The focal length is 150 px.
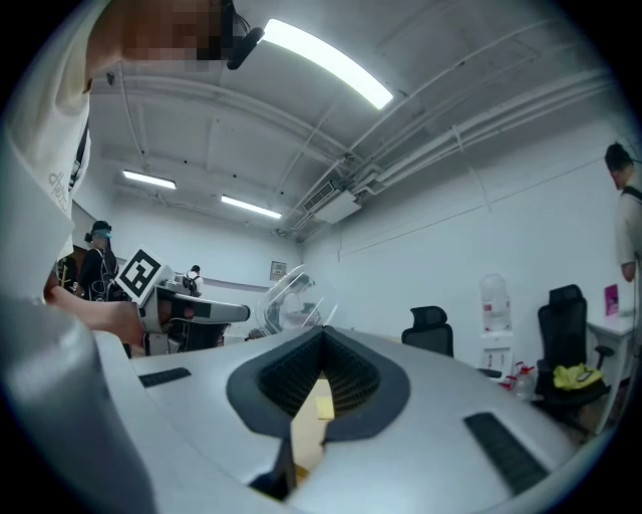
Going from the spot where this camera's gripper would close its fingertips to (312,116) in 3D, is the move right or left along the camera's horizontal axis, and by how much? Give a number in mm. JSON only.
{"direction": "left", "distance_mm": 128}

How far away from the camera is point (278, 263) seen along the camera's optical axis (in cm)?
414.7

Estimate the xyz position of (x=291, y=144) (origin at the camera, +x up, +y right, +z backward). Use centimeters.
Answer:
(162.2, -44.8, -190.9)

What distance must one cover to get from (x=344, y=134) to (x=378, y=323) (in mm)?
2850

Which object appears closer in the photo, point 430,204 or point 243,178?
point 430,204

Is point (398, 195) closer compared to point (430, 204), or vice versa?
point (430, 204)

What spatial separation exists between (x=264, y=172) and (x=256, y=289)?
109.63 inches

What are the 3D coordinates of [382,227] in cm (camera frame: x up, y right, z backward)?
(44.5, 97.9, -233.4)

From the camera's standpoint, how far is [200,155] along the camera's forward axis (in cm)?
199.0

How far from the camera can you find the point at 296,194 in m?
3.14

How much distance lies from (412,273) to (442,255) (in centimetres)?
43.3

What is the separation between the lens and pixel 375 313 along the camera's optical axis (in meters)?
2.08

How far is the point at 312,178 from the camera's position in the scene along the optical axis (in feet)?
8.94

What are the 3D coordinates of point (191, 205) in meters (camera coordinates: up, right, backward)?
(1.197, -3.158, -2.892)

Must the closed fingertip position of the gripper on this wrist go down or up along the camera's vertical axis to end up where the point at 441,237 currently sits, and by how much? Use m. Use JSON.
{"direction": "up", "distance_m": 0.260}

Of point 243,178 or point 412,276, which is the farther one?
point 243,178

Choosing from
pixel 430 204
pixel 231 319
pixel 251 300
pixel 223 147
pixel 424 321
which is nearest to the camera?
pixel 231 319

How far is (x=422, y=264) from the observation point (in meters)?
1.67

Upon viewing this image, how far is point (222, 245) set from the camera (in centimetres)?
343.7

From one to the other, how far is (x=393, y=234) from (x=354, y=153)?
1452 millimetres

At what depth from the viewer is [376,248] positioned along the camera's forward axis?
7.728 feet

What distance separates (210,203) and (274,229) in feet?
5.72

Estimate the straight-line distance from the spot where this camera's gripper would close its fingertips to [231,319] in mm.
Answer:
136

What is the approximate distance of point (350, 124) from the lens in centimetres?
177.0

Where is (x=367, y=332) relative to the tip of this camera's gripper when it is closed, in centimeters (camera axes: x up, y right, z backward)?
(-112.3, 69.4, -198.7)

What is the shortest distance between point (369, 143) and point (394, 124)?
47.0cm

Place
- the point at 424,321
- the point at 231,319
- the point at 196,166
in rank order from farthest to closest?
the point at 196,166 → the point at 424,321 → the point at 231,319
